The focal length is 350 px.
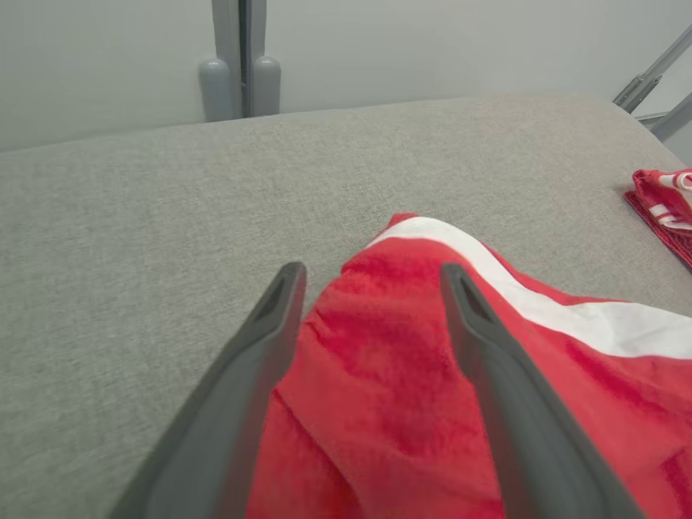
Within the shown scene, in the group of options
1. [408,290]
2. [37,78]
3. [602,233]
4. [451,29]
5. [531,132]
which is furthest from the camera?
[451,29]

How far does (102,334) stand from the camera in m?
0.167

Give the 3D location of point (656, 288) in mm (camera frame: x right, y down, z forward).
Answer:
(234, 23, 239)

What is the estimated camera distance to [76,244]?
0.190 m

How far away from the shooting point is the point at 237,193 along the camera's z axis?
224 mm

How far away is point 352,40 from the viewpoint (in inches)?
20.37

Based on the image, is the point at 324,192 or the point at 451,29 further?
the point at 451,29

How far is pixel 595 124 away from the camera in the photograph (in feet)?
1.200

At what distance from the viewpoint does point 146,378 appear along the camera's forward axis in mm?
159

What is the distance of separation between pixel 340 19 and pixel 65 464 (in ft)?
1.795

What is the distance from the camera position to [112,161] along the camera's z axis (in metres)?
0.229

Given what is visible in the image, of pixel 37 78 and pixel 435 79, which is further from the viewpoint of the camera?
pixel 435 79

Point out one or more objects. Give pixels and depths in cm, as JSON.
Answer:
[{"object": "red cloth", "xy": [371, 360], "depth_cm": 12.7}]

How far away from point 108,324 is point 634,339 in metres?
0.245

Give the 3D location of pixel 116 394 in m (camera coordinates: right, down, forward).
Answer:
(-0.094, 0.056, 0.154)

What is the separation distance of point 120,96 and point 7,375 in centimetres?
42.9

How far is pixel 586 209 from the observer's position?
27.1 cm

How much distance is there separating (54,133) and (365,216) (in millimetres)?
476
